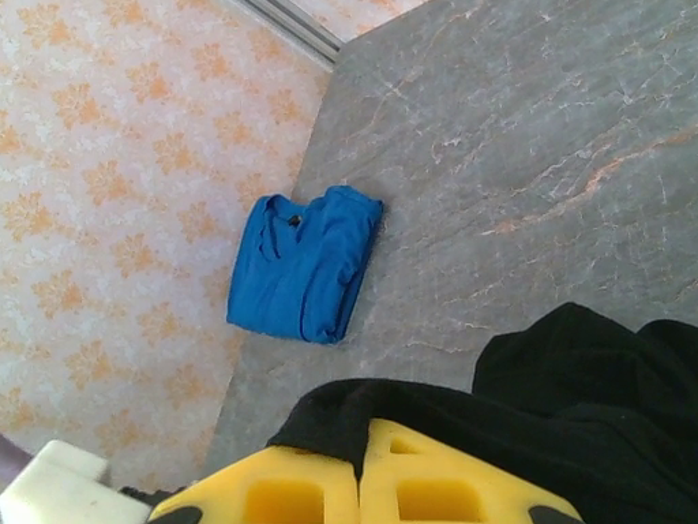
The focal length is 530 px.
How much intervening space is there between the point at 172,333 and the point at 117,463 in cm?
16.9

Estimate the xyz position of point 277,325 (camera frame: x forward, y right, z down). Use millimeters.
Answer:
(607, -80, 71)

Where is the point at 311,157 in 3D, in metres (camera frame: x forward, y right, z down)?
(0.740, -0.052, -0.145)

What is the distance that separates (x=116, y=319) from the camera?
66.7 centimetres

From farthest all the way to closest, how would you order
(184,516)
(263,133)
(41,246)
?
(263,133), (41,246), (184,516)

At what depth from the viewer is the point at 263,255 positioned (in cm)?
67.4

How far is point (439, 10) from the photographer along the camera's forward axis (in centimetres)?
61.9

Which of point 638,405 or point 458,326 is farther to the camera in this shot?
point 458,326

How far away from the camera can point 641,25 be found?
39.3cm

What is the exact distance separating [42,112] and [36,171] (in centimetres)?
6.8

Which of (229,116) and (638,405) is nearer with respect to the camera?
(638,405)

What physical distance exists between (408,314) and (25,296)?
438 mm

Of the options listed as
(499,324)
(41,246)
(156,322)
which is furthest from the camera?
(156,322)

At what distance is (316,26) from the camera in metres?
0.793

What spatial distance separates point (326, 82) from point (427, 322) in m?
0.518

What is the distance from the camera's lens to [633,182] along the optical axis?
0.356m

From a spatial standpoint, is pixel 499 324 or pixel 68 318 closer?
pixel 499 324

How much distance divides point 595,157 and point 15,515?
0.394 meters

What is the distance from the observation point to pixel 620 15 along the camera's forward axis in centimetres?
41.1

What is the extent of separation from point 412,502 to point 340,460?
0.011 meters

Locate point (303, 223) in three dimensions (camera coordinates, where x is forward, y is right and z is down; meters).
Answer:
(0.629, -0.053, -0.046)

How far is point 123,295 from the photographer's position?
2.201ft

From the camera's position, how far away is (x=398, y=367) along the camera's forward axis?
47.1 centimetres
